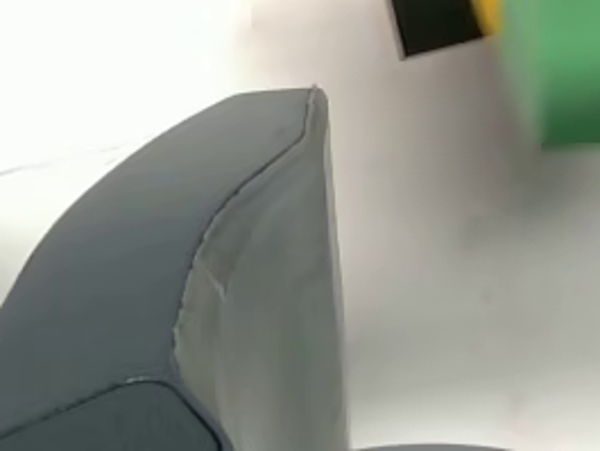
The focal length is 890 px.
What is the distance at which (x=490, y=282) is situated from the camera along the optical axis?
349mm

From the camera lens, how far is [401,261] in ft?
1.125

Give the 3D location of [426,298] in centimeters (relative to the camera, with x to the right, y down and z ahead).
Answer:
(5.1, 2.9, 35.3)

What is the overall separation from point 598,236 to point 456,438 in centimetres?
11.8

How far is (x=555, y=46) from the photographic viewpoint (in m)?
0.162

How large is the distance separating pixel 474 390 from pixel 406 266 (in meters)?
0.075

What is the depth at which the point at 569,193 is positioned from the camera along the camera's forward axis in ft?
1.070

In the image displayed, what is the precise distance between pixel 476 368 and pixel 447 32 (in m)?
0.152

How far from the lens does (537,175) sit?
32.1 centimetres

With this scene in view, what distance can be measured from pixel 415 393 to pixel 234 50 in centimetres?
17.3

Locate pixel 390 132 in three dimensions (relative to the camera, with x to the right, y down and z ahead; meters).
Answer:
(0.032, -0.033, 0.311)

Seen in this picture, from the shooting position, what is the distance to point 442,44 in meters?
0.292

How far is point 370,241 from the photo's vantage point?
1.108 ft

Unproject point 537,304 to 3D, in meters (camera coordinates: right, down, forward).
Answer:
(0.096, 0.032, 0.356)

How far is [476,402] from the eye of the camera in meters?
0.386

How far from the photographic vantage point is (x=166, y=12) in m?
0.285
